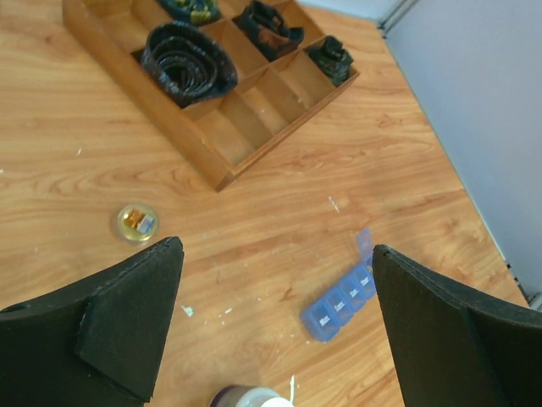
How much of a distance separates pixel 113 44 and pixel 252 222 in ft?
0.797

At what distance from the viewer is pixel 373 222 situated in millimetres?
505

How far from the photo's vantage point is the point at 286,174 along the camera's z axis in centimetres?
45.6

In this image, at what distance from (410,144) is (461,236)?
0.655 ft

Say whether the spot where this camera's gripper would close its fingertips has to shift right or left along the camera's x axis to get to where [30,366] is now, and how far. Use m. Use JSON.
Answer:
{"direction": "left", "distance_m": 0.045}

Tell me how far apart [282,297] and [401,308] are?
10.88 inches

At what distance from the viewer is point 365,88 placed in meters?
0.648

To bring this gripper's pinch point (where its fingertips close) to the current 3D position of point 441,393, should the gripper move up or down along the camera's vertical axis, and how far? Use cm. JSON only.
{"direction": "down", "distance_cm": 3.0}

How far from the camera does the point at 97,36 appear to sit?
34.9cm

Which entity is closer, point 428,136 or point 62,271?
point 62,271

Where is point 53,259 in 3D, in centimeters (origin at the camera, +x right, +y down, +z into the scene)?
(-19.2, 4.5, 28.3)

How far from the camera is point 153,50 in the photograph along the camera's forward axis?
353 mm

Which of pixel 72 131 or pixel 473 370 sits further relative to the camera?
pixel 72 131

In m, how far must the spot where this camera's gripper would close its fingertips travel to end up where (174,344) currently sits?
0.210

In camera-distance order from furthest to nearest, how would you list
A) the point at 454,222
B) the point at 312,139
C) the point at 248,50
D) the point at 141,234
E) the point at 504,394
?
the point at 454,222
the point at 312,139
the point at 248,50
the point at 141,234
the point at 504,394

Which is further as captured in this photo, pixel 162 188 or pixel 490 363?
pixel 162 188

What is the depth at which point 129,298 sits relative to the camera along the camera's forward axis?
97 mm

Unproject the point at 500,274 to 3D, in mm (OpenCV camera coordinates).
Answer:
(434, 131, 632)

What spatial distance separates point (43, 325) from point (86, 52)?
16.14 inches

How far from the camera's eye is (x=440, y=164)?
0.680 meters

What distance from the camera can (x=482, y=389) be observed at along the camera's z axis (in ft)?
0.225

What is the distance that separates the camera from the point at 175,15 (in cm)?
39.1

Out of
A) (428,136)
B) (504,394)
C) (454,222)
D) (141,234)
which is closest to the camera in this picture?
(504,394)

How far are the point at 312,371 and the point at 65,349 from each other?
33.8 cm

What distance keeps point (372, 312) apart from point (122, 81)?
41.6cm

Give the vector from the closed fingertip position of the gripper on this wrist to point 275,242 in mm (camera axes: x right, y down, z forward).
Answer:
(0, 26, 253)

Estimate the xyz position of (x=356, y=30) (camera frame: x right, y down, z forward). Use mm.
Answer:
(177, -388, 726)
